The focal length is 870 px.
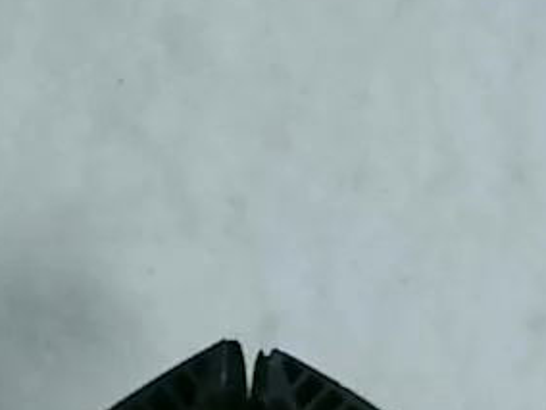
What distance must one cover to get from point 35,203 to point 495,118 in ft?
0.342

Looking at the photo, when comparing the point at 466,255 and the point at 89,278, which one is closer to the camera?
the point at 89,278

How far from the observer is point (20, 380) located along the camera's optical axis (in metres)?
0.150

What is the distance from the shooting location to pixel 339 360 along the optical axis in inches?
6.84

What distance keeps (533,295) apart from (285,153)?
66mm

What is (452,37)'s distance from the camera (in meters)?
0.200

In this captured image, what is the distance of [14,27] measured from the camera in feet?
0.531

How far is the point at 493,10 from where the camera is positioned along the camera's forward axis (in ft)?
0.675

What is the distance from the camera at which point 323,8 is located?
7.40 inches

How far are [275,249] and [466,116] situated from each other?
0.186 feet

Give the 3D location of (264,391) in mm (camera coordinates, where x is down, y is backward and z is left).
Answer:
(26, -122, 1)

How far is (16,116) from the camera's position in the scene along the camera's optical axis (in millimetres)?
159

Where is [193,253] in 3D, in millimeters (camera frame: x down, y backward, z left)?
(9, -166, 15)

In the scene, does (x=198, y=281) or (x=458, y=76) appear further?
(x=458, y=76)

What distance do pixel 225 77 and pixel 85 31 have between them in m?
0.028

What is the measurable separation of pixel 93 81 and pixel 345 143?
0.053m

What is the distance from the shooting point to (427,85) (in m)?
0.195

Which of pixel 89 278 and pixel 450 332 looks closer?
pixel 89 278

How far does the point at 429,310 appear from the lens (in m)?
0.184

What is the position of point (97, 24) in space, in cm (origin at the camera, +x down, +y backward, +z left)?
(-3.4, -16.8, 3.3)
